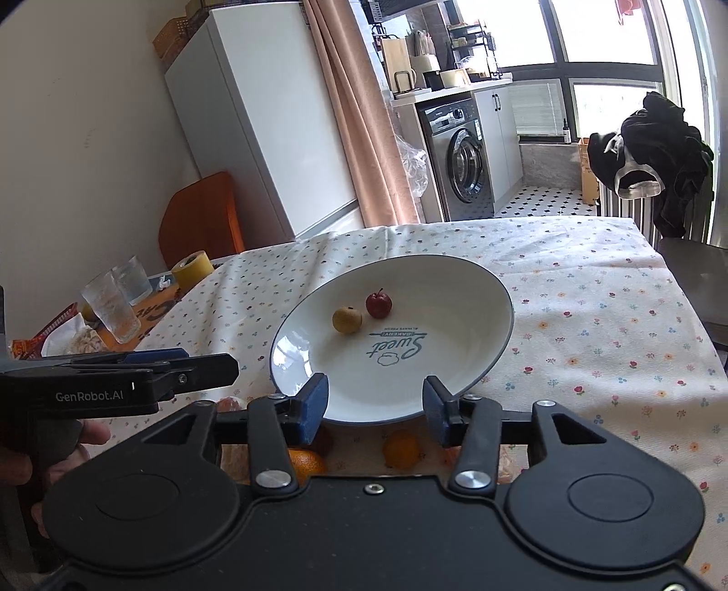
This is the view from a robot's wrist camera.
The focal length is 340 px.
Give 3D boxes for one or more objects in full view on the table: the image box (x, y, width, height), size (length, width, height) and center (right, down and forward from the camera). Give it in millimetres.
orange fruit: [383, 430, 39, 40], [22, 22, 18], [26, 103, 207] mm

